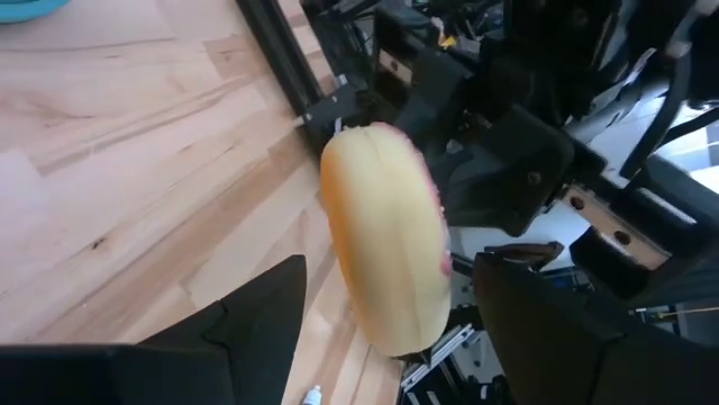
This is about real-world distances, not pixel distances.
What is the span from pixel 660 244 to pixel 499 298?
8.3 cm

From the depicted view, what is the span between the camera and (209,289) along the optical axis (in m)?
0.311

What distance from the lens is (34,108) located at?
23.3cm

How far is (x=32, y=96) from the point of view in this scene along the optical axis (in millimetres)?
234

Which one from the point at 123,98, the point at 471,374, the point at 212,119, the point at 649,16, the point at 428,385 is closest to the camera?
the point at 649,16

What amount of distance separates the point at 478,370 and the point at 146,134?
29.90 inches

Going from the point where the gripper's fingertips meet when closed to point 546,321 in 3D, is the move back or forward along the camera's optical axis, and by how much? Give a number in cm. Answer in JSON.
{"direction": "back", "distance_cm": 3.7}

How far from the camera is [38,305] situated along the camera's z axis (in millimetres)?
207

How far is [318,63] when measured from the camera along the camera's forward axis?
62.9cm

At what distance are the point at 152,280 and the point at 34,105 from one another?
0.454ft

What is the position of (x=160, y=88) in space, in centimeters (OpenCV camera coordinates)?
(-18.2, -10.6, 32.5)

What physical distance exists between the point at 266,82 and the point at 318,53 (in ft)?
0.659

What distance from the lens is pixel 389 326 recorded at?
0.346 feet

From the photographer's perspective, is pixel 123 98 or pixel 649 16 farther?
pixel 123 98

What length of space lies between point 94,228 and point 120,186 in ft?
0.126

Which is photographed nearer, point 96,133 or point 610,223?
point 610,223

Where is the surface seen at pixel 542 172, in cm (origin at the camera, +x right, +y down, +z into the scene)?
(7.0, -1.3, 14.1)

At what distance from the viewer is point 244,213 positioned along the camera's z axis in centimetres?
37.4

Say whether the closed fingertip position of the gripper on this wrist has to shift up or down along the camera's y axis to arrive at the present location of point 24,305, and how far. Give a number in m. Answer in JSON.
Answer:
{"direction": "down", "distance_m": 0.037}

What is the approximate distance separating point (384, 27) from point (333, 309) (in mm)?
357

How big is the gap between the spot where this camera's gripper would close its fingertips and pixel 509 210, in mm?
76

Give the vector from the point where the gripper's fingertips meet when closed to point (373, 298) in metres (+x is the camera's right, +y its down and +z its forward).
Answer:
(-0.007, 0.007, -0.007)

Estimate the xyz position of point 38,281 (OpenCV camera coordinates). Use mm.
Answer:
(-189, 44, 210)

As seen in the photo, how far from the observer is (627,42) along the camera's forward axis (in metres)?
0.139

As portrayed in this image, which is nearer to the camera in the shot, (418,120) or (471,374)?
(418,120)

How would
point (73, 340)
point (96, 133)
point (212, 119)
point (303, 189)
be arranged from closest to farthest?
point (73, 340) < point (96, 133) < point (212, 119) < point (303, 189)

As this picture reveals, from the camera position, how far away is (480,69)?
0.562 feet
